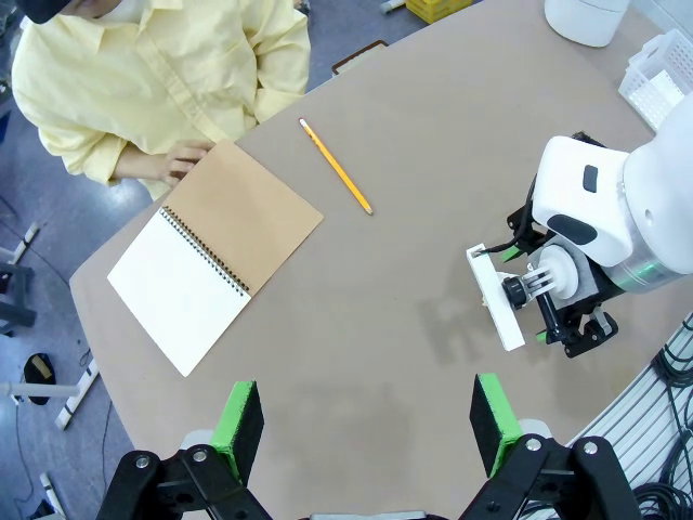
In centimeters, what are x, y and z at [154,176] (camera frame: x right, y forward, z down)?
(-32.9, 60.6, -15.3)

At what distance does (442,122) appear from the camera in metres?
0.508

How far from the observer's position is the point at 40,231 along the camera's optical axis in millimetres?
1629

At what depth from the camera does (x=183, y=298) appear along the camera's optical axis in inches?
19.64

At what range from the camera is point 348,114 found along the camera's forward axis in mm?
531

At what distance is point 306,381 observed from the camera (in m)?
0.454

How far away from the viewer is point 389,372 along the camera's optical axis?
0.443m

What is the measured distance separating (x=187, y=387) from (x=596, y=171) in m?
0.502

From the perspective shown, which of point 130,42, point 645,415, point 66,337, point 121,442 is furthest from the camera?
point 66,337

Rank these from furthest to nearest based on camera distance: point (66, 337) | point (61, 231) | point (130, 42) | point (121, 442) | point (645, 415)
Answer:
point (61, 231)
point (66, 337)
point (121, 442)
point (645, 415)
point (130, 42)

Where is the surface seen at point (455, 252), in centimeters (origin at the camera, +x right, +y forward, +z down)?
(13.2, 46.4, -1.5)

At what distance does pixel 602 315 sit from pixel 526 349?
0.150m

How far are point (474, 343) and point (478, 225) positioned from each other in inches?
5.72

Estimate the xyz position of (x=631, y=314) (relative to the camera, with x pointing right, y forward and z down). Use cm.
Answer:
(36.9, 41.0, 6.4)

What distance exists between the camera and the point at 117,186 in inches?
62.76

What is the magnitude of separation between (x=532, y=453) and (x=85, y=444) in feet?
6.298

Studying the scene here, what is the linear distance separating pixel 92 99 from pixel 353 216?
1.366 feet

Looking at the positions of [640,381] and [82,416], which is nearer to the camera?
[640,381]

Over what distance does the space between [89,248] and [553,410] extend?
1857 millimetres

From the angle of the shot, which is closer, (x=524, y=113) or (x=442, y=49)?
(x=524, y=113)

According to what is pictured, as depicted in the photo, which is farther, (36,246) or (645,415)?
(36,246)

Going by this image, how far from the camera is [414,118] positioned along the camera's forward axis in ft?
1.690

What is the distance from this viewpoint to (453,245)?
467mm
